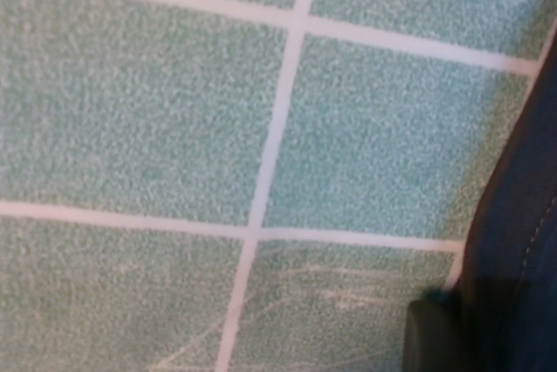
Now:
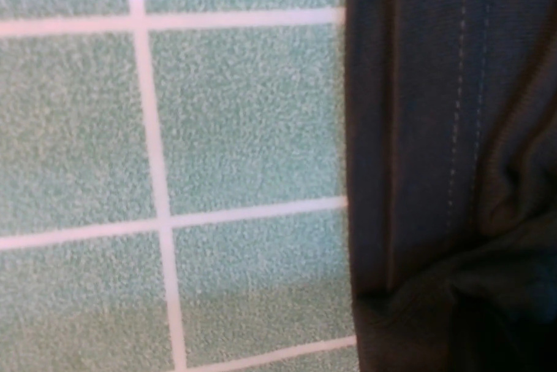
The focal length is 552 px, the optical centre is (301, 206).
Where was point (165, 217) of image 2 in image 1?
moved
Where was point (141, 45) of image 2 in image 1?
moved
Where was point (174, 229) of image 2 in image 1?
moved
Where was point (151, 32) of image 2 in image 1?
moved
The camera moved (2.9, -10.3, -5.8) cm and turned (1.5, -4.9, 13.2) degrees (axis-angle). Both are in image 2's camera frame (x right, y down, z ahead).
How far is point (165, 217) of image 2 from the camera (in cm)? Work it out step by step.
In image 1: it moved, so can't triangulate
Depth ≈ 11.4 cm
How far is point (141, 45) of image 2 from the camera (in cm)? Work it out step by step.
In image 1: it moved, so can't triangulate
Depth ≈ 9.9 cm
